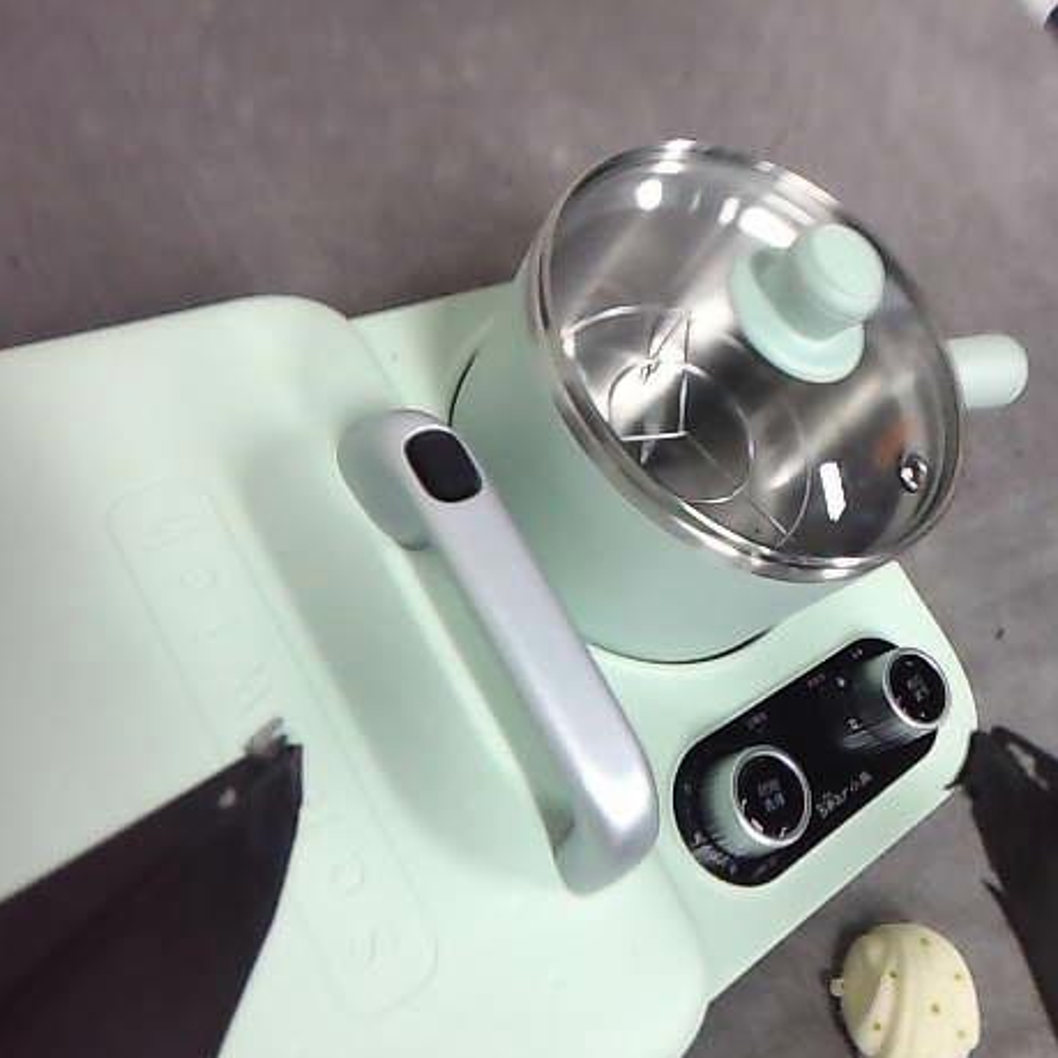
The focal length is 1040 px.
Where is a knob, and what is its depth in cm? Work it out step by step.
Pixel: (757, 796)
Edge pixels: (705, 820), (806, 782)
Size in pixels = √((806 - 705)² + (820 - 782)²) = 108 px
Physical size ≈ 3.6 cm
Depth = focal length × physical size / size in pixels = 1040 × 3.6 / 108 = 34.7 cm
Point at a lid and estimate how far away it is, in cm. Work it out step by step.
Pixel: (830, 422)
Edge pixels: (578, 181), (910, 540)
Size in pixels = √((910 - 578)² + (540 - 181)²) = 489 px
Physical size ≈ 15.3 cm
Depth = focal length × physical size / size in pixels = 1040 × 15.3 / 489 = 32.5 cm
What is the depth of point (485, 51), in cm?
55.5
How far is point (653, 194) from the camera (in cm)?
35.7
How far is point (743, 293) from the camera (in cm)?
31.2
